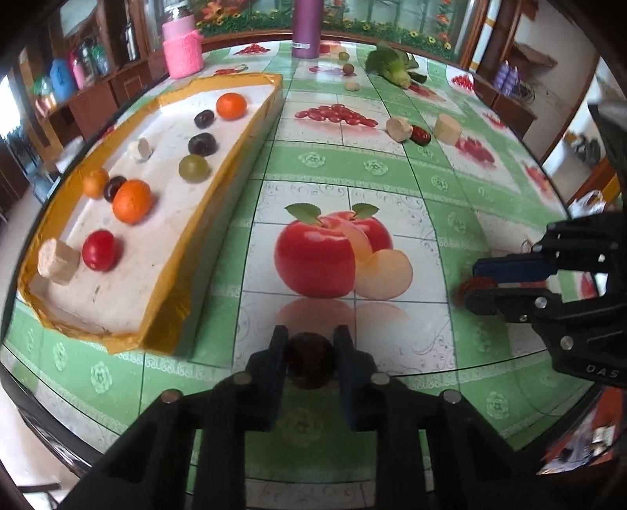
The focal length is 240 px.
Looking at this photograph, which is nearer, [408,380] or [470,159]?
[408,380]

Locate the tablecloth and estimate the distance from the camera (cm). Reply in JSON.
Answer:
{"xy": [392, 172], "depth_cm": 19.7}

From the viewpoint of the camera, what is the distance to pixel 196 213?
0.324 ft

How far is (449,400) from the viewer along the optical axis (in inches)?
2.45

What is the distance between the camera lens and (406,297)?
0.144 m

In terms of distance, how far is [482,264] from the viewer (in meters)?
0.124

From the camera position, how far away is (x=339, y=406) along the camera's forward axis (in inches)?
4.40

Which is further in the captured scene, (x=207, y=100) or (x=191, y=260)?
(x=207, y=100)

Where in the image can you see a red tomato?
[99,250]

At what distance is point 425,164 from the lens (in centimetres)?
21.1

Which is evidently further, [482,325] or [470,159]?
[470,159]

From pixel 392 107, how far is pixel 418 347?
0.314 metres

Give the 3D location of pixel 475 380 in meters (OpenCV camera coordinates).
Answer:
(0.109, 0.072, 0.118)

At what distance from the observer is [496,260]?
0.118 meters

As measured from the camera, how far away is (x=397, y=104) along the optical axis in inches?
10.93

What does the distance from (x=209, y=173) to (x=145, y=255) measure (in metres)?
0.086

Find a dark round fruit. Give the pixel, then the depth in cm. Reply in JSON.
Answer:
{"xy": [310, 362], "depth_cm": 10.6}

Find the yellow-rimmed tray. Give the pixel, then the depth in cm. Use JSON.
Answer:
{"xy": [164, 302], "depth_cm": 8.3}

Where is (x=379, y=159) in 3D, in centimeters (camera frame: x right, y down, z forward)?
(6.6, -10.4, 20.4)

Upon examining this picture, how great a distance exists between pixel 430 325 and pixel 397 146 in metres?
0.186

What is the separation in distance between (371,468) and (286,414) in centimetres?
5.7
